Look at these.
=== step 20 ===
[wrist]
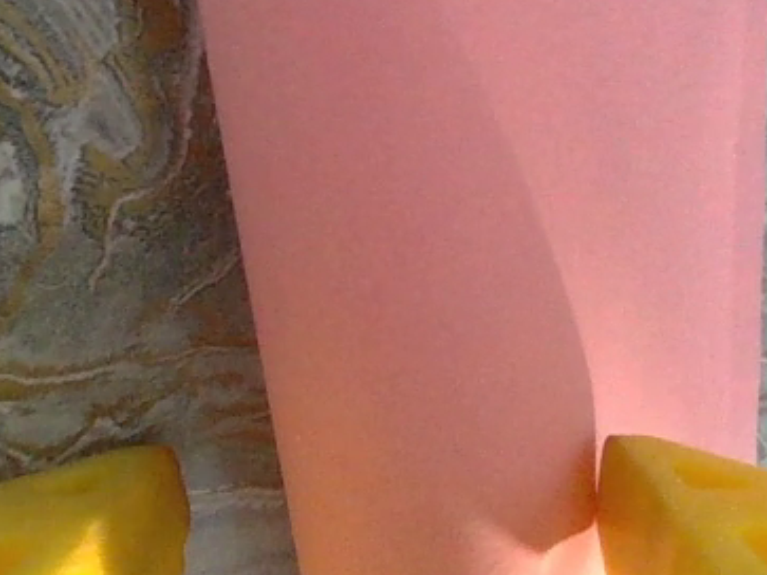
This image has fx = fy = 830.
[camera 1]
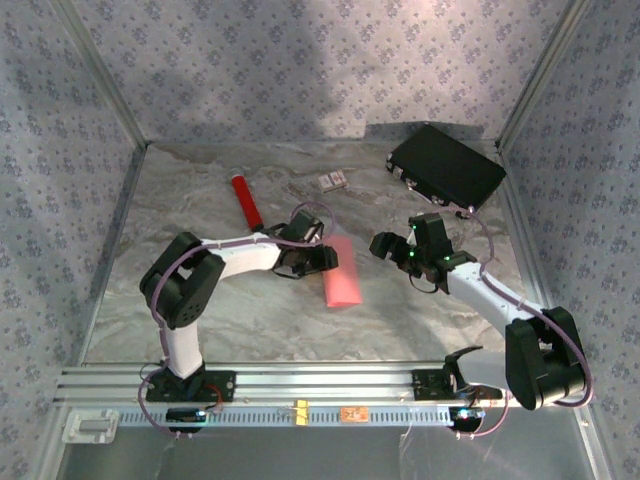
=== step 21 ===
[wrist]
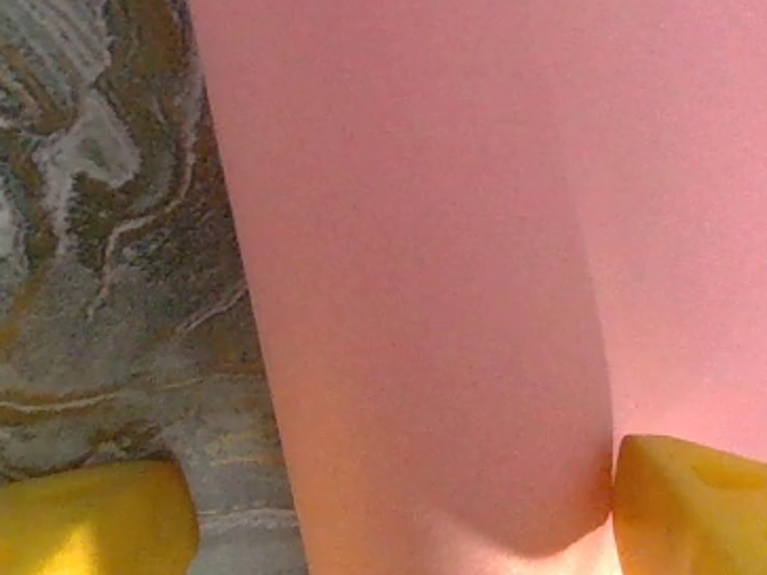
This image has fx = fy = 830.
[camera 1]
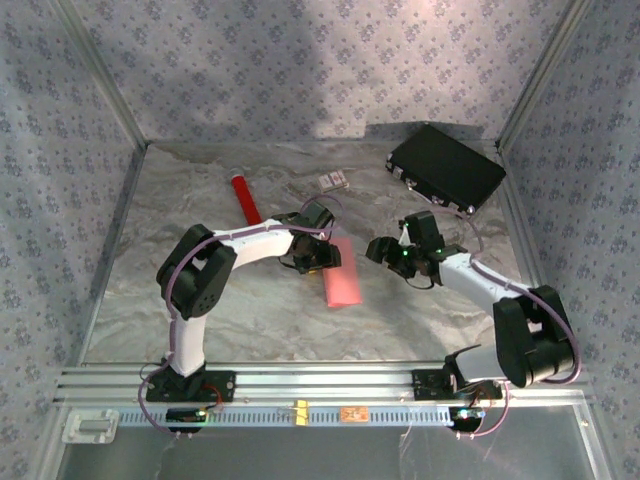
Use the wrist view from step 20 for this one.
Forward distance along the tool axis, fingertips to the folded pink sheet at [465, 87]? 1.6 cm.
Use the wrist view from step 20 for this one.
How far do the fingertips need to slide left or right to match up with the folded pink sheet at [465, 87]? 0.9 cm to the right.
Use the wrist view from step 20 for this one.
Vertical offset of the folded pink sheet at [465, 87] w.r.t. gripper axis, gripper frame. 4.1 cm up.
